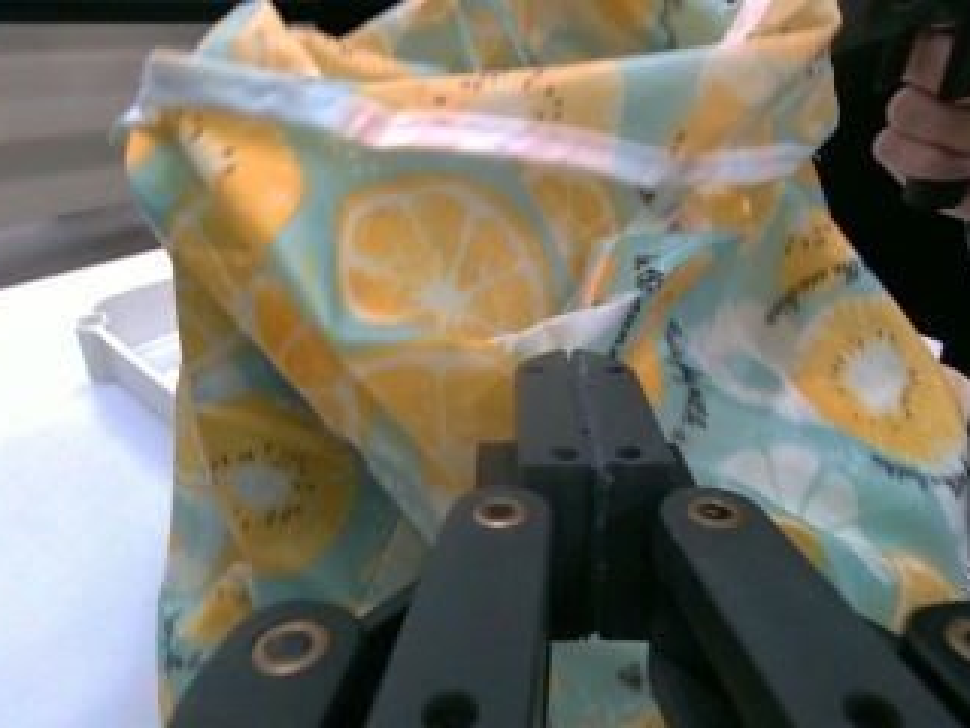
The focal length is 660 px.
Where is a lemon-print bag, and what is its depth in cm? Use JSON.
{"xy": [468, 189], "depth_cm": 13.9}
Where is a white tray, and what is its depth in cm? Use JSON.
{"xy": [134, 316], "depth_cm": 39.3}
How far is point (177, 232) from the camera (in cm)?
13.3
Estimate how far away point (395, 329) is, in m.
0.118
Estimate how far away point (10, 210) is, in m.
1.365
